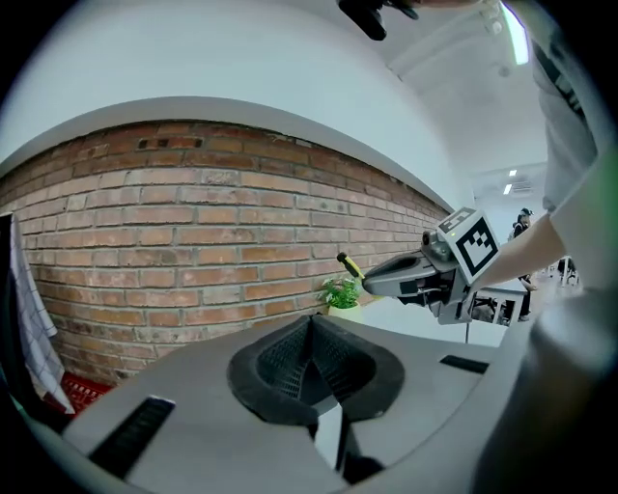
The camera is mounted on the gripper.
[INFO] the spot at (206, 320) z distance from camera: 13.8 in.
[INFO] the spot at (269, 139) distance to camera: 17.5 in.
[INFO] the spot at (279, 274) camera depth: 18.3 in.
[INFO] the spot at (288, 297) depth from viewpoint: 18.8 in.
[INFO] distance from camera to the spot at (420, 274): 6.4 in.
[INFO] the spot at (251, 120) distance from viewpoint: 13.6 in.
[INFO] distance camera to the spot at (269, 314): 17.6 in.
